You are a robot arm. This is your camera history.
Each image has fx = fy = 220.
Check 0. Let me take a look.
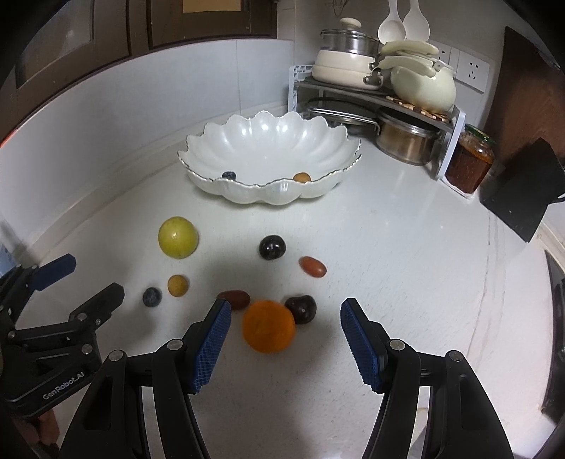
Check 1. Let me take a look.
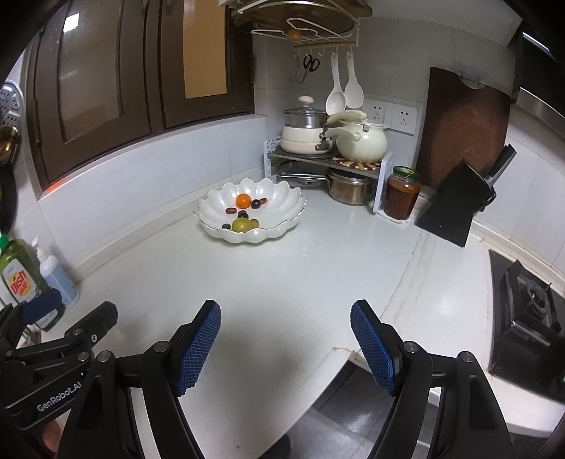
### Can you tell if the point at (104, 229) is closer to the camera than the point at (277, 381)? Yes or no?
No.

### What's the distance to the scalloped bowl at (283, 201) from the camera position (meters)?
0.611

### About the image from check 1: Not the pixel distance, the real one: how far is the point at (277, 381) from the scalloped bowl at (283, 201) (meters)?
0.469

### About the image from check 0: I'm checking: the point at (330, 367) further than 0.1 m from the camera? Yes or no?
Yes.

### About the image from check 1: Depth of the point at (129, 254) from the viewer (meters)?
0.467

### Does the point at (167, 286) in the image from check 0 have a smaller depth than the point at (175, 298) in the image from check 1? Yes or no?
Yes.

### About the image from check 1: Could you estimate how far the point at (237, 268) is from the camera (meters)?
0.435

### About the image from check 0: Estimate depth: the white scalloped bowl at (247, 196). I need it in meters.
0.248

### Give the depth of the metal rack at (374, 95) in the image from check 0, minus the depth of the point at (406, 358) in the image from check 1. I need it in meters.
0.295

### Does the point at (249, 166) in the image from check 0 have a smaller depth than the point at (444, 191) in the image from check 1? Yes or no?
Yes.

